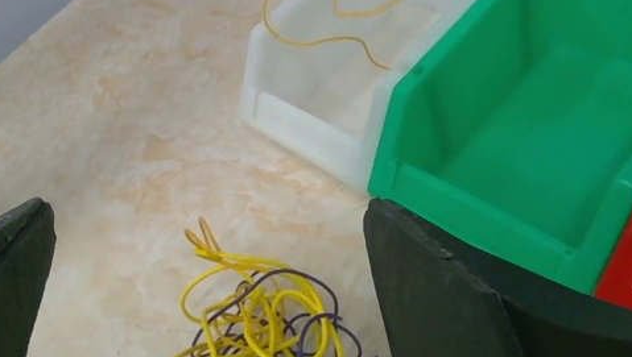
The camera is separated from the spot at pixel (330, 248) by 35.9 centimeters.
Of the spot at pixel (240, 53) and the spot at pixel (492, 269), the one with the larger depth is the spot at pixel (240, 53).
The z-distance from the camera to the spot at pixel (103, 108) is 51.4 centimeters.
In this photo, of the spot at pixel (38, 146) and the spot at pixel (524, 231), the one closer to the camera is the spot at pixel (524, 231).
